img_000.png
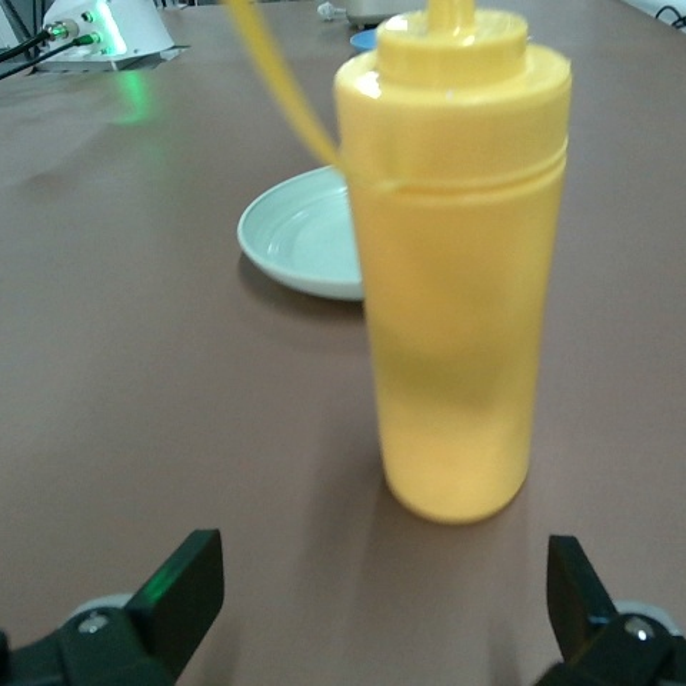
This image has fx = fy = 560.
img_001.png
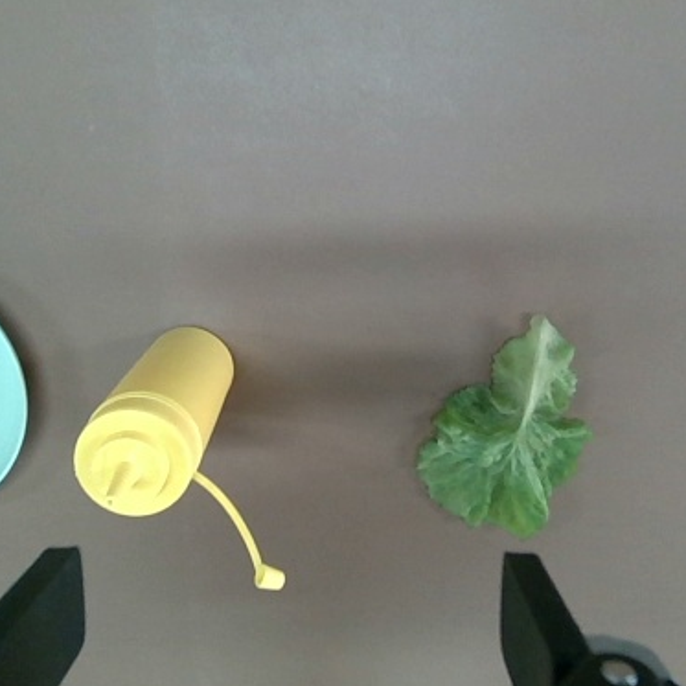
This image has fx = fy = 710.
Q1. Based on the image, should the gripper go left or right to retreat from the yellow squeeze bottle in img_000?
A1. left

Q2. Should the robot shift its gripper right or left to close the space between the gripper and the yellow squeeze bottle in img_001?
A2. left

